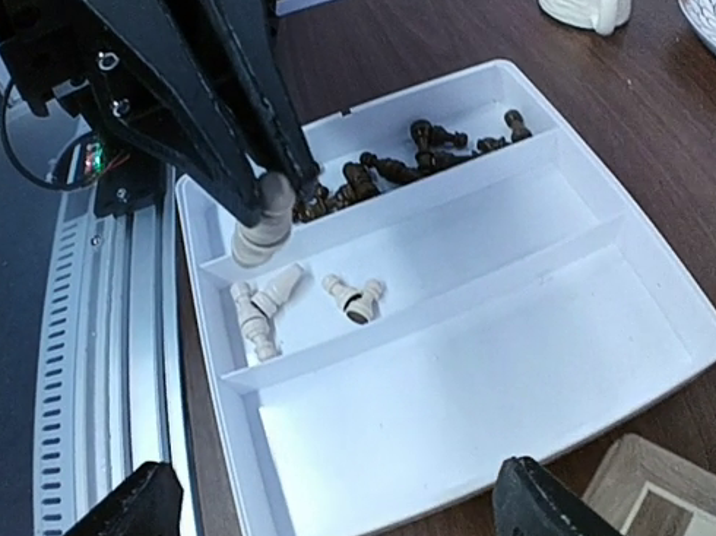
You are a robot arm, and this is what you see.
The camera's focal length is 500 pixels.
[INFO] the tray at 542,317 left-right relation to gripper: right
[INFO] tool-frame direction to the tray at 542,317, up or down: down
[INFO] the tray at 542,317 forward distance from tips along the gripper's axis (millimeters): 165
